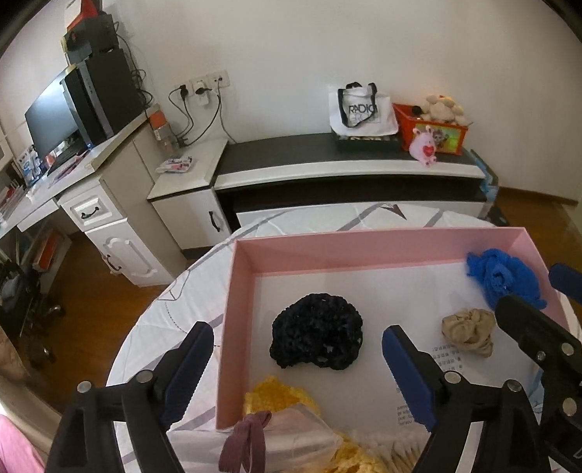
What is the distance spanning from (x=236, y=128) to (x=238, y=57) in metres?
0.366

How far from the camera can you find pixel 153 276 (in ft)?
3.764

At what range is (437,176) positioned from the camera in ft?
3.082

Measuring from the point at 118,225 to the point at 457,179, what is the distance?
5.070ft

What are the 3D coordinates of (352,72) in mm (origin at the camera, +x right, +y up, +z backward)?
(259, 739, -892)

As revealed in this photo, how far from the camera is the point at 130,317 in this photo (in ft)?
3.821

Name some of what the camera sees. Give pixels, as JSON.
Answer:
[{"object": "beige scrunchie", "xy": [469, 330]}, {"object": "mauve hair band", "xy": [249, 441]}, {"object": "pink box", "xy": [335, 248]}, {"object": "desk", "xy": [82, 184]}, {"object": "dark navy knitted scrunchie", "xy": [317, 336]}]

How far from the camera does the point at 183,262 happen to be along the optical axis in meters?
1.293

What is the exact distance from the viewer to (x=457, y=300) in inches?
8.85

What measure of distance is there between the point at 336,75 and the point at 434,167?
602 mm

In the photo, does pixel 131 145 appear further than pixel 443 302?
Yes

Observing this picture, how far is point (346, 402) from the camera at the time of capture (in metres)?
0.172

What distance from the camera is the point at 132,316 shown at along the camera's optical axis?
1.170 m

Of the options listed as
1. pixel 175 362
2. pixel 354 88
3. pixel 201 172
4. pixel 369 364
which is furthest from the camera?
pixel 201 172

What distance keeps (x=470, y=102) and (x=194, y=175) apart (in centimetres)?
145.3

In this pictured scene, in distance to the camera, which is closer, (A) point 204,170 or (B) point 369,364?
(B) point 369,364

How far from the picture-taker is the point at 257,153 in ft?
3.700

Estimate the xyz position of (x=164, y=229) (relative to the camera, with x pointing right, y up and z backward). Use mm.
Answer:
(-663, 52, -1174)
